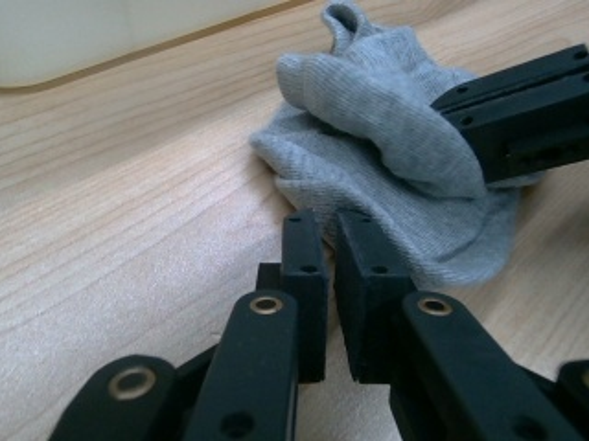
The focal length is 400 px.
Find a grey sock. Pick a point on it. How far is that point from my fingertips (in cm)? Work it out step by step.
Where the fingertips would meet: at (321, 247), depth ≈ 11.4 cm
Grey sock: at (385, 146), depth ≈ 10.0 cm
Forward = object depth - fingertip depth = 10.0 - 11.4 = -1.4 cm
Right of the fingertips ≈ 1.5 cm
Down from the fingertips ≈ -2.6 cm
Straight-line distance = √(forward² + right² + down²) = √((-1.4)² + 1.5² + (-2.6)²) = 3.3 cm
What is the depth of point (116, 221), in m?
0.11
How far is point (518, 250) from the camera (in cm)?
12.9
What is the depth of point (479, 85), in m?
0.11
